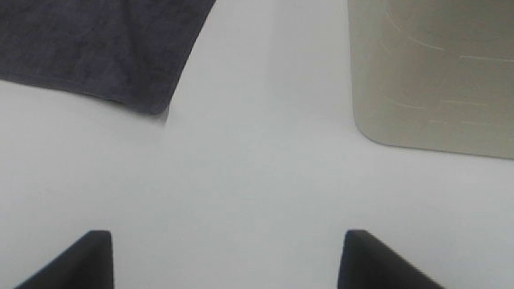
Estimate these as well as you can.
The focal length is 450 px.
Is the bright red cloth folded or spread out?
The cloth isn't bright red, it's dark grey, and only part of it is in view, so I can't tell if it's folded.
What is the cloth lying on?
The cloth is lying on the white surface.
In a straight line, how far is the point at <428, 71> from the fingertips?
26.5 cm
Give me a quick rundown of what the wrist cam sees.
A plain white surface fills most of the view. A dark grey cloth lies at the top left, and part of a beige, round-cornered object shows at the top right. Two dark gripper fingertips poke in at the bottom edge.
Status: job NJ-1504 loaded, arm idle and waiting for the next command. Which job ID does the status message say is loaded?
The loaded job is NJ-1504.
